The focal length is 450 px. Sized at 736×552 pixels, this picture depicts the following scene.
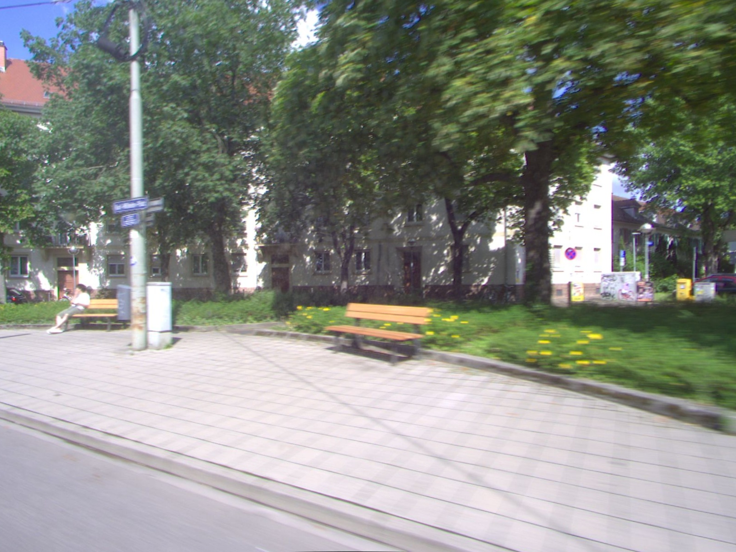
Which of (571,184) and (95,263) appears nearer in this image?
(571,184)

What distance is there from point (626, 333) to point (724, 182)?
3829 centimetres

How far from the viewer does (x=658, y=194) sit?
3816cm

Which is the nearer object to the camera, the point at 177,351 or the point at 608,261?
the point at 177,351

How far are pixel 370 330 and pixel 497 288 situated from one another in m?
20.4

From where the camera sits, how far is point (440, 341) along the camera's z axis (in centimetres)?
747

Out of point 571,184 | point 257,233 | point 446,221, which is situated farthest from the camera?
point 446,221

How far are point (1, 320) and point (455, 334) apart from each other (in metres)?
14.4

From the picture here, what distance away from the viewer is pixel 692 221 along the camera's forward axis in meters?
38.0

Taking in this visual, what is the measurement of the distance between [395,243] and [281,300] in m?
17.8

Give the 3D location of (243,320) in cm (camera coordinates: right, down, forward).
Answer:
(-351, 121, 1250)

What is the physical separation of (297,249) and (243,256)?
4345mm

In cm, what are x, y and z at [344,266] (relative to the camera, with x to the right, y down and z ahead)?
(-147, -57, 2802)

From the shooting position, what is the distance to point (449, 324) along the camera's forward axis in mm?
7433

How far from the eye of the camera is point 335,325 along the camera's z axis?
9373 mm

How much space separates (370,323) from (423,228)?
2159cm

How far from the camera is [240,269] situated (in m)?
33.3

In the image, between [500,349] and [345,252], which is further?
[345,252]

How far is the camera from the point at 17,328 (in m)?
13.1

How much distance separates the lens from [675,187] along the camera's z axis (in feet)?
122

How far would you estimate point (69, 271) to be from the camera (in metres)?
31.8

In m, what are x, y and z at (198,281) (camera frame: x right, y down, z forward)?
(-12.63, 0.40, 33.16)

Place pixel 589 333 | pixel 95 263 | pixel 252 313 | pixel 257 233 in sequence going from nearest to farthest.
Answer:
pixel 589 333 → pixel 252 313 → pixel 257 233 → pixel 95 263
